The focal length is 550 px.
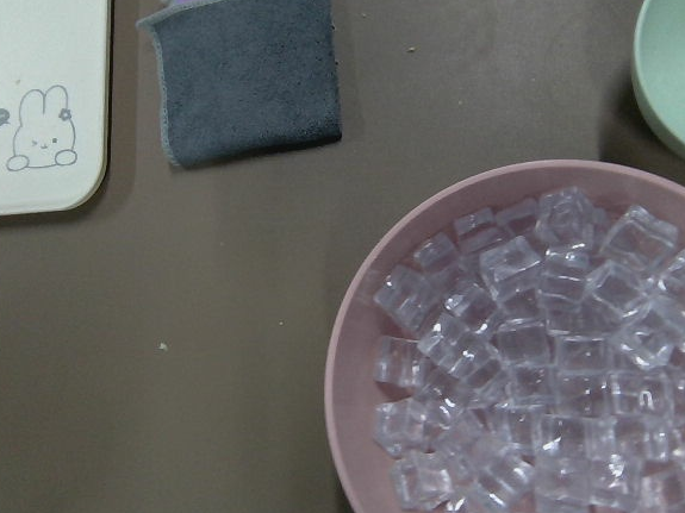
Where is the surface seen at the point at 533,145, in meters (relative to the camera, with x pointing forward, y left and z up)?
(0.339, -0.118, 0.069)

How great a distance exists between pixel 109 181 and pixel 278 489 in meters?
0.244

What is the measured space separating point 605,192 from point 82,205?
1.130 feet

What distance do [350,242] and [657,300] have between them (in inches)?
6.94

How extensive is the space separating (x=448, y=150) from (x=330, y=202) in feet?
0.272

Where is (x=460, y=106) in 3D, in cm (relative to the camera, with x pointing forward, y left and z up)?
(35.1, -7.6, 9.6)

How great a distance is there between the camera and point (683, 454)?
0.828ft

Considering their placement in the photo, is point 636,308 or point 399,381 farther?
point 399,381

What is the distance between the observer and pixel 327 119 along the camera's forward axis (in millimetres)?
358

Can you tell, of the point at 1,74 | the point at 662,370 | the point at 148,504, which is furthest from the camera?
the point at 1,74

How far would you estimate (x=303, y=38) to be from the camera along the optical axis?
370mm

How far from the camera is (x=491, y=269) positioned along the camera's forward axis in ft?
0.906

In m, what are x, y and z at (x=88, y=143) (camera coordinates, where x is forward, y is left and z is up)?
(0.404, 0.186, 0.083)

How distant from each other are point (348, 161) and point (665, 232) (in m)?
0.190

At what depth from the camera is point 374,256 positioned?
252 mm

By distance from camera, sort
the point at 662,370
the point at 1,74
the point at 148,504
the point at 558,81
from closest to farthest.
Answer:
the point at 662,370, the point at 558,81, the point at 148,504, the point at 1,74

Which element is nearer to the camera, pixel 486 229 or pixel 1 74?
pixel 486 229

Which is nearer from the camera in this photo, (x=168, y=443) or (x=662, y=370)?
(x=662, y=370)

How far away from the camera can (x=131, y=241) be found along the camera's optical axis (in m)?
0.390

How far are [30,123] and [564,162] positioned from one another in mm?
382

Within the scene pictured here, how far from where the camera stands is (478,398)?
0.282 m

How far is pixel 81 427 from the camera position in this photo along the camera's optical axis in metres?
0.383

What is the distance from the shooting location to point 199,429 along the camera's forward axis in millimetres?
365
